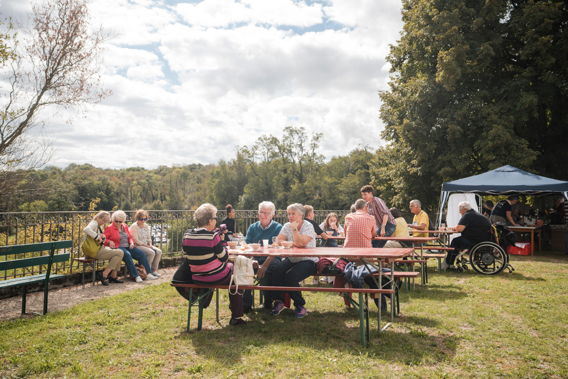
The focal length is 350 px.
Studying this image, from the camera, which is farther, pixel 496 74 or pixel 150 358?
pixel 496 74

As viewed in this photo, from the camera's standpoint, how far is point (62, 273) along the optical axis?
6797 millimetres

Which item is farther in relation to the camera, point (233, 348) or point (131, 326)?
point (131, 326)

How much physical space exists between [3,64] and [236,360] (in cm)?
975

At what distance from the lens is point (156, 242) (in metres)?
9.07

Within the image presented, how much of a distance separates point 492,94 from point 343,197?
3464cm

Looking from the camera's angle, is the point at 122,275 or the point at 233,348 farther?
the point at 122,275

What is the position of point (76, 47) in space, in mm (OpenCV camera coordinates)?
(-6079, -4154, 10336)

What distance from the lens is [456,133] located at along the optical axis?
14281mm

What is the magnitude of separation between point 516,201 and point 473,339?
32.9 feet

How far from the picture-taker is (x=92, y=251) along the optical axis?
21.4 ft

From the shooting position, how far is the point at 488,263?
7.45 m

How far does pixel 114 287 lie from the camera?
6590mm

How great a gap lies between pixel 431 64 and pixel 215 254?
1553 cm

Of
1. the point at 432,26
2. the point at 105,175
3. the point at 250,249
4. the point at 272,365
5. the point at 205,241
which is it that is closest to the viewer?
the point at 272,365

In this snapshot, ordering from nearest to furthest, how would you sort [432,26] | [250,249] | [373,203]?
[250,249], [373,203], [432,26]

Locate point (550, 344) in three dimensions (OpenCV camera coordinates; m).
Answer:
(2.68, 1.56, 3.56)

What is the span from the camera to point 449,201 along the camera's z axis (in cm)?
1174

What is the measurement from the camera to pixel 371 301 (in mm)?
5270

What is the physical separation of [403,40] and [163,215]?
14.6m

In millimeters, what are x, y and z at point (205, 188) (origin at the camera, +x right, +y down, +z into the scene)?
(-16134, -106, 72875)

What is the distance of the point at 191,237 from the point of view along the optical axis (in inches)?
150

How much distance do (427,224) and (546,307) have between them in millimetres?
3525
